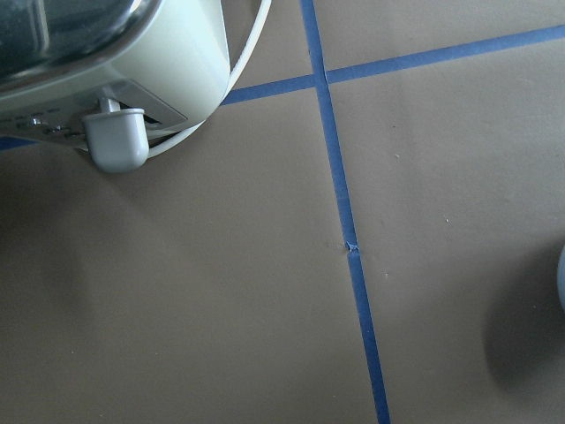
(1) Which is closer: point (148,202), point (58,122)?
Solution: Point (58,122).
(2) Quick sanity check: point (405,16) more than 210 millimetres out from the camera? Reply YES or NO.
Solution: YES.
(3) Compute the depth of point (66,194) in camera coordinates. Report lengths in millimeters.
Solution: 321 millimetres.
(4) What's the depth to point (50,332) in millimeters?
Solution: 328 millimetres.
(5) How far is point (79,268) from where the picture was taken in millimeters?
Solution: 324 millimetres.
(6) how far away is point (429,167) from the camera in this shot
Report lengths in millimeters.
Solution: 318 millimetres.
